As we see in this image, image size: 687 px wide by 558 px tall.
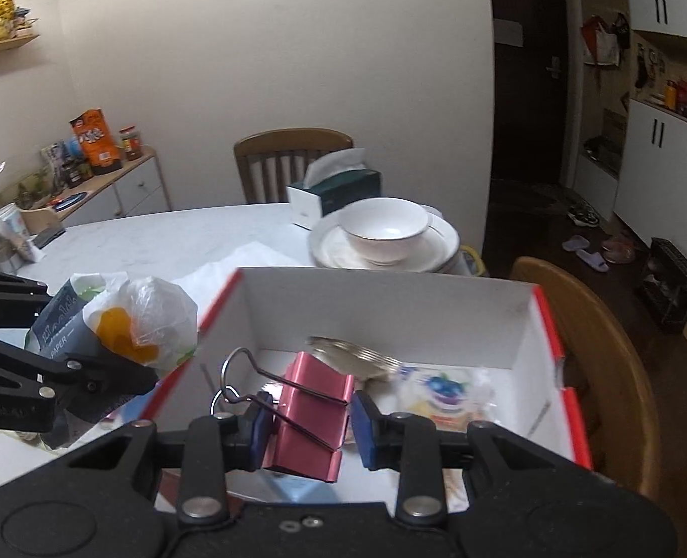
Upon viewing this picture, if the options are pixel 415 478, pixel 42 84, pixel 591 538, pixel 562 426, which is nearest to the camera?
pixel 591 538

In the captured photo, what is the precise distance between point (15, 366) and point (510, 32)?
3.10 m

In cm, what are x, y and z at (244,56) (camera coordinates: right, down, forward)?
(-32.7, -78.9, 111.6)

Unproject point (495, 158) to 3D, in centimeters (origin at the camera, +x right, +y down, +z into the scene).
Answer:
(120.7, -96.6, 269.9)

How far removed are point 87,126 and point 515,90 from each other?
274.0 cm

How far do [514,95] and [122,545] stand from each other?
3092mm

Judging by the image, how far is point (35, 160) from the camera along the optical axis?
0.95 meters

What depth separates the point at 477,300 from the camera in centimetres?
31.9

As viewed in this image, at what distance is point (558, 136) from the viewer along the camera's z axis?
2.52 meters

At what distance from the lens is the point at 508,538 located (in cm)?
4.4

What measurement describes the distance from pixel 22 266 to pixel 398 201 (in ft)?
2.87

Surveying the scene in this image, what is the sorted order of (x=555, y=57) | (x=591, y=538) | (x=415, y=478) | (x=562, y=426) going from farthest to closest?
(x=555, y=57) → (x=562, y=426) → (x=415, y=478) → (x=591, y=538)

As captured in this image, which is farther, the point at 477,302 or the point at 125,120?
the point at 125,120

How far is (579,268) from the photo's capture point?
5.920 ft

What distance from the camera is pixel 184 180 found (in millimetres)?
1395

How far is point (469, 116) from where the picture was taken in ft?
3.87

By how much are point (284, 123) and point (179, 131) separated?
0.42 m

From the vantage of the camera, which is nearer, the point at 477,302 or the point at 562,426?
the point at 562,426

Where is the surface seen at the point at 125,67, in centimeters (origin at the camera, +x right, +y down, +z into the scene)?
(-82.2, -85.7, 111.5)

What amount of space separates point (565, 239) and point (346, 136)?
5.450ft

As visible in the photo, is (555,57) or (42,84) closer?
(42,84)

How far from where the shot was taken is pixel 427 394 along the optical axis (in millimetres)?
281

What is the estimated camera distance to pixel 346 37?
106.5cm
